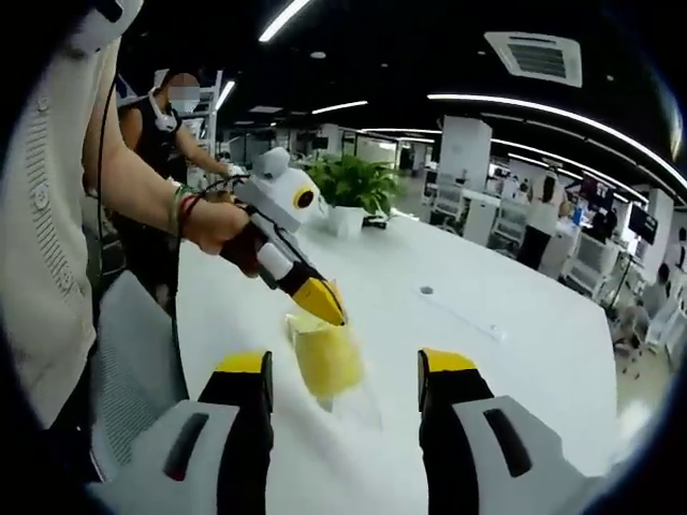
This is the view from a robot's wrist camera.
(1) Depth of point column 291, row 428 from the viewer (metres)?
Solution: 0.242
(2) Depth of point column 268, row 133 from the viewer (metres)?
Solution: 5.209
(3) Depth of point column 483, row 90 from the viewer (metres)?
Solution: 2.539
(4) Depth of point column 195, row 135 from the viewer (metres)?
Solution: 1.683
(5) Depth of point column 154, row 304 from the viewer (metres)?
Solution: 0.339
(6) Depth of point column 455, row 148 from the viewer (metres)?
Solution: 4.577
